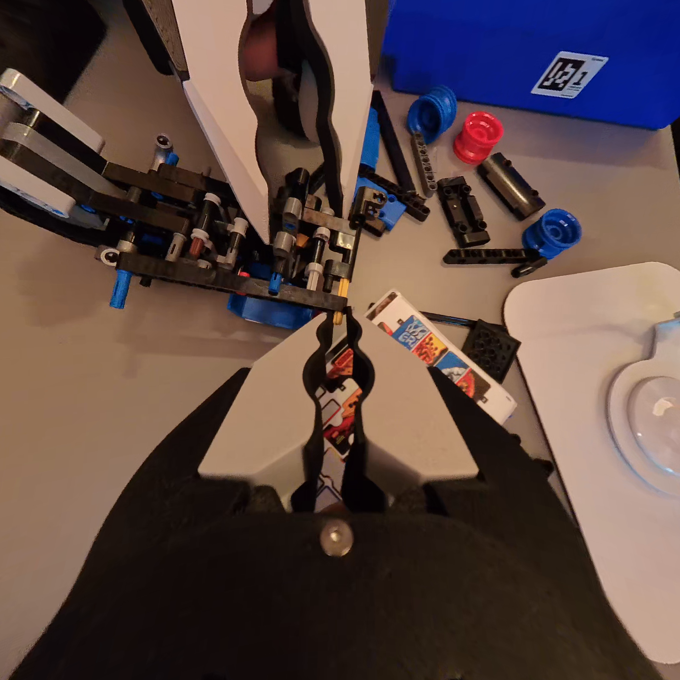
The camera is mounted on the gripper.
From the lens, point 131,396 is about 15.9 centimeters away.
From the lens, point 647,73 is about 22.3 centimeters away.
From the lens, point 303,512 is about 15.4 centimeters away.
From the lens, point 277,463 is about 6.5 centimeters away.
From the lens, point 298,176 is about 13.9 centimeters away.
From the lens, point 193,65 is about 10.1 centimeters away.
